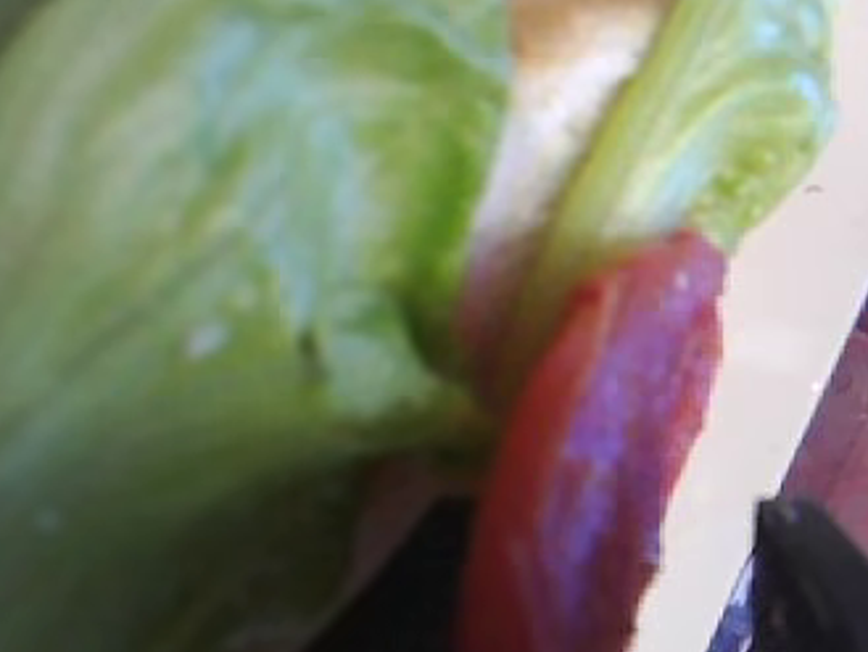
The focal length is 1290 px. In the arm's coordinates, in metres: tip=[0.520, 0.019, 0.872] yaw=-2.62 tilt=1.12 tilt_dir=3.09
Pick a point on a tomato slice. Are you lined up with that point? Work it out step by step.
Tomato slice: pixel (568, 621)
Spot straight below the gripper: (370, 455)
Gap right in the image ≈ -0.012 m (as if seen from straight overhead; perspective puts the point's pixel right of the landing spot)
Gap up in the image ≈ 0.019 m (as if seen from straight overhead; perspective puts the point's pixel below the landing spot)
Image right, in the arm's axes = (cos(yaw), sin(yaw)) = (cos(-2.62), sin(-2.62)) = (-0.867, -0.498)
Image up, in the arm's axes = (-sin(yaw), cos(yaw)) = (0.498, -0.867)
Move = gap right × image right + gap up × image up = -0.012 × (-0.867, -0.498) + 0.019 × (0.498, -0.867) = (0.020, -0.010) m
Target = tip + move = (0.520, 0.019) + (0.020, -0.010) = (0.540, 0.009) m
Distance to move = √(0.020² + (-0.010)²) = 0.022 m
Lined up (within 0.02 m)? 0.022 ≥ 0.02, so no
